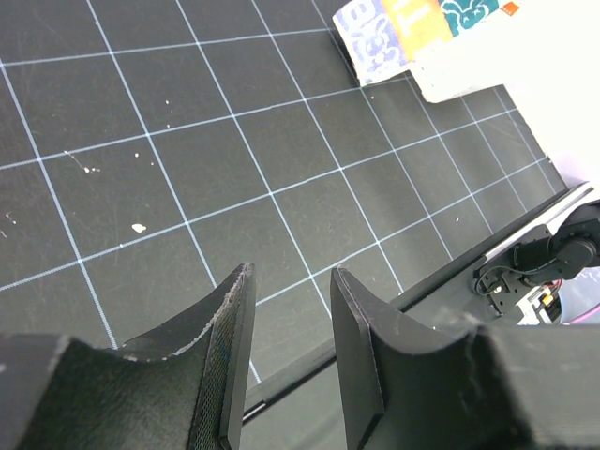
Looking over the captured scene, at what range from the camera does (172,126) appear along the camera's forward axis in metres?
0.41

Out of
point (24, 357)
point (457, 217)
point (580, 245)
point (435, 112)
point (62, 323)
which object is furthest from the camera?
point (435, 112)

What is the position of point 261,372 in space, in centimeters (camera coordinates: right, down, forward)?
(-4.1, 14.8, 37.2)

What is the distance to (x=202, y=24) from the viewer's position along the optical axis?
0.47 m

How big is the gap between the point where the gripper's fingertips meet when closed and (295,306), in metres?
0.27

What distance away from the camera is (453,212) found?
55.0 centimetres

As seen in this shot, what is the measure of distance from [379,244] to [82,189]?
13.51 inches

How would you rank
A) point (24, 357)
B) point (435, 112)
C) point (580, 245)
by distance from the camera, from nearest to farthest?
1. point (24, 357)
2. point (580, 245)
3. point (435, 112)

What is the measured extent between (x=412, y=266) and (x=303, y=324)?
17.8cm

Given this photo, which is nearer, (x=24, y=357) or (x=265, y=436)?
(x=24, y=357)

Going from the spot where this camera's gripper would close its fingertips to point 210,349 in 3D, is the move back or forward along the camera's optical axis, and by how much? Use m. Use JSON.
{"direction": "back", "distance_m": 0.076}

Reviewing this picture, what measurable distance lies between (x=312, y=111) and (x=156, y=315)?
1.066ft

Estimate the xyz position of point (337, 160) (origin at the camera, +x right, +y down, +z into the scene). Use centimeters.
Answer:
(4.9, -8.8, 49.2)

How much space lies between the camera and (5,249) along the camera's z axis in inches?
12.50

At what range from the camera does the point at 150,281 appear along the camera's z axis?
35.6 cm

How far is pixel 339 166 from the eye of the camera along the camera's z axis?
19.32 inches

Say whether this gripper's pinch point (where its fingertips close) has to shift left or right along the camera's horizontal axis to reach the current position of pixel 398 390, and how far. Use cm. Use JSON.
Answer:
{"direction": "right", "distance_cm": 1.8}

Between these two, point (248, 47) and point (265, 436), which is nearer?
point (265, 436)

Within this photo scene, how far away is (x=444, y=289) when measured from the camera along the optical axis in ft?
1.64

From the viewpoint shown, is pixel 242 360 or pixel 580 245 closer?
pixel 242 360

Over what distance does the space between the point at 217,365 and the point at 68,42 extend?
0.46 metres

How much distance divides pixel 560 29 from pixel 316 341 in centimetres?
70.9

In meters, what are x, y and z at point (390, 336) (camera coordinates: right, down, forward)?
(0.018, 0.022, 0.074)

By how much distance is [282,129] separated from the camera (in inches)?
18.61

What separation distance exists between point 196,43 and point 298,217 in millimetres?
256

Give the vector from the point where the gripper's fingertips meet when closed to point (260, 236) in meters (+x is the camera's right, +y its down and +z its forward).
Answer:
(-0.043, -0.007, 0.267)

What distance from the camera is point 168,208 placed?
38.5 centimetres
